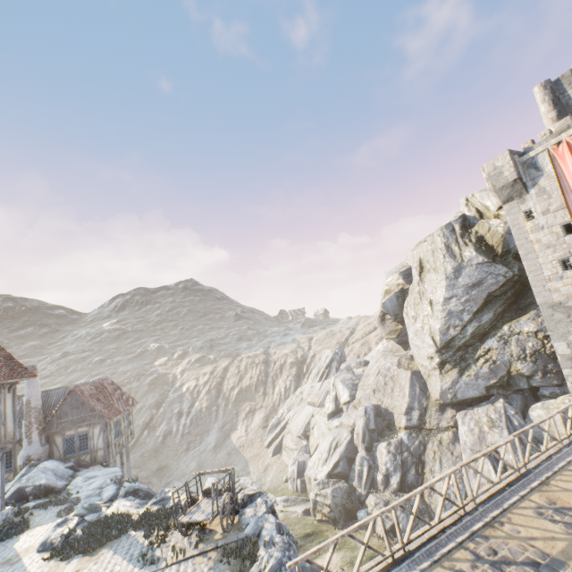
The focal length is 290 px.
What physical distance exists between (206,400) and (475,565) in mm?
50890

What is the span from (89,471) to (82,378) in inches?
2202

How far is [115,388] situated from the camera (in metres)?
27.8

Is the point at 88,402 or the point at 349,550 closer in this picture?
the point at 349,550

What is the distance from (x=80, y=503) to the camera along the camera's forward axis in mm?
14539

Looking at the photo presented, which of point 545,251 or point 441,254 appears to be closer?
point 545,251

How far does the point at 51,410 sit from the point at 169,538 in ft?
60.8

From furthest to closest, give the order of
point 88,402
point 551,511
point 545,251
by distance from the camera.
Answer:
1. point 88,402
2. point 545,251
3. point 551,511

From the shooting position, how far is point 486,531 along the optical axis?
795 cm

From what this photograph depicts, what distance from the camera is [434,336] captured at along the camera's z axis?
23062 millimetres

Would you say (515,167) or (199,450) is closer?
(515,167)

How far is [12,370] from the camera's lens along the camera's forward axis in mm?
15000

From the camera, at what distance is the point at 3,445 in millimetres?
13688

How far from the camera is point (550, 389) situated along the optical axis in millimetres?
18547

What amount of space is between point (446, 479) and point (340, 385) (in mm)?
26576

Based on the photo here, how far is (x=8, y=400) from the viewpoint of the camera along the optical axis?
47.5 feet

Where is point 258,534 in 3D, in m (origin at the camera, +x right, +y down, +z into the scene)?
(-0.94, 8.57, 9.84)

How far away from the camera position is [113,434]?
897 inches

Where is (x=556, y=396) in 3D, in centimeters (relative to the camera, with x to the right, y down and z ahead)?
(1719, 702, 1819)

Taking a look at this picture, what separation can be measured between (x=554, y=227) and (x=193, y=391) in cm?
5731

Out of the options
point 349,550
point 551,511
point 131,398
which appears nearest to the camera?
point 551,511

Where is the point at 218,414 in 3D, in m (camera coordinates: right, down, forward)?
(-11.56, 21.97, 49.00)

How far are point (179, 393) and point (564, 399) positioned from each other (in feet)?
181
